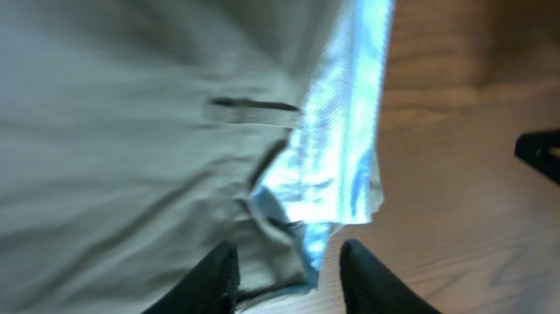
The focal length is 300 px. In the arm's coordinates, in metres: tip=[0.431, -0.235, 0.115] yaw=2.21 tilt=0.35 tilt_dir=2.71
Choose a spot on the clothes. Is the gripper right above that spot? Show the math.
Clothes: pixel (113, 121)
Where the gripper would land: (235, 149)
Error right in the image ≈ -0.071 m
Error up in the image ≈ 0.023 m
Image right, in the arm's axes = (cos(yaw), sin(yaw)) = (cos(2.21), sin(2.21)) = (-0.597, 0.803)
Image up, in the arm's axes = (-sin(yaw), cos(yaw)) = (-0.803, -0.597)
Move = error right × image right + error up × image up = -0.071 × (-0.597, 0.803) + 0.023 × (-0.803, -0.597) = (0.024, -0.071) m
Goal = tip + move = (0.431, -0.235) + (0.024, -0.071) = (0.455, -0.306) m
Distance to move = √(0.024² + (-0.071)²) = 0.075 m
Lined up (within 0.02 m)? 0.075 ≥ 0.02, so no
